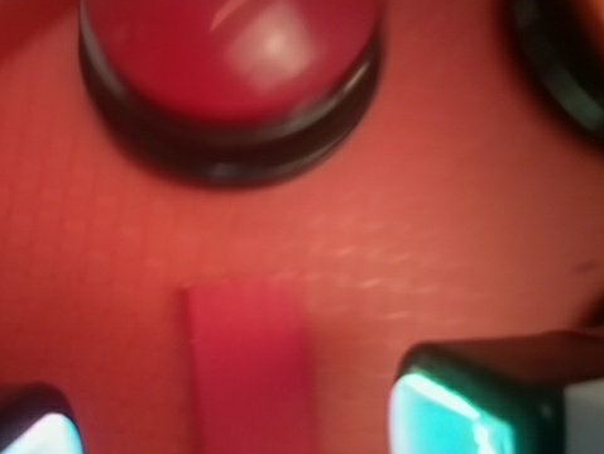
what depth is the red button seen at (x=230, y=33) at 9.4 centimetres.
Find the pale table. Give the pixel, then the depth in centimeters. Not in the image.
Give the pixel coordinates of the block. (x=250, y=419)
